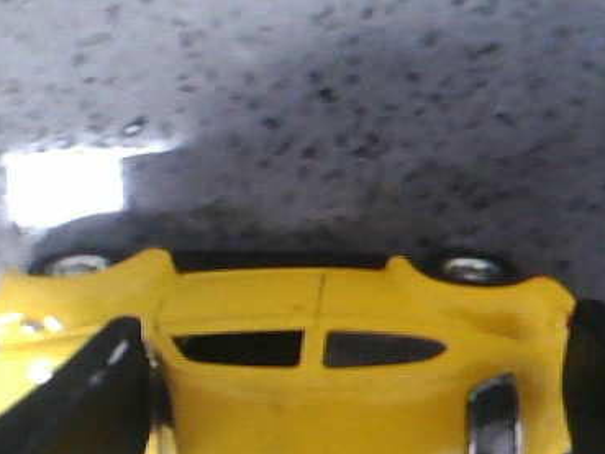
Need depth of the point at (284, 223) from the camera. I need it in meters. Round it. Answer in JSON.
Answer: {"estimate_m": 0.15}
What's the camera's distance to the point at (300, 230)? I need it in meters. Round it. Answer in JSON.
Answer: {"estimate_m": 0.15}
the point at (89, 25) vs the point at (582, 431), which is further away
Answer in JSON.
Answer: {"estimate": "point at (89, 25)"}
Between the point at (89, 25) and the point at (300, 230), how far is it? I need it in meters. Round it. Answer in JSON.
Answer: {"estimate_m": 0.05}
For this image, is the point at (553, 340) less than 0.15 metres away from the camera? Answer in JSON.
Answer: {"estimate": true}
